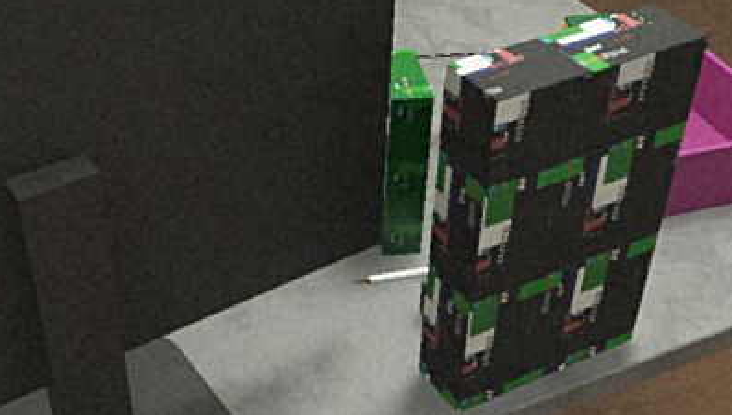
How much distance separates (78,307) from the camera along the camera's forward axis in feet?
2.293

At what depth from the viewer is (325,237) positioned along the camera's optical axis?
85.7cm

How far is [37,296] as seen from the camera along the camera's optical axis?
26.47 inches

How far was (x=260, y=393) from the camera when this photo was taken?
884 mm

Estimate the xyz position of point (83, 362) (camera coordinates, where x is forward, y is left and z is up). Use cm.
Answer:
(72.9, 19.9, -11.0)

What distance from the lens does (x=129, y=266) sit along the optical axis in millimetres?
745

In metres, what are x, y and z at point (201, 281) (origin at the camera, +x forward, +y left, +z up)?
(0.797, 0.125, -0.057)

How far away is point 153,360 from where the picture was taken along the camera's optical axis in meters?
0.894

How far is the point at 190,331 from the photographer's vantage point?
939 millimetres

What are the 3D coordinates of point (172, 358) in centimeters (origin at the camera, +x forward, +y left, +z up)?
(89.7, 16.7, -13.1)

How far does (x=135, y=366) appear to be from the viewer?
2.912 feet

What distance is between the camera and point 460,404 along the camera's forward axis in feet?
2.865
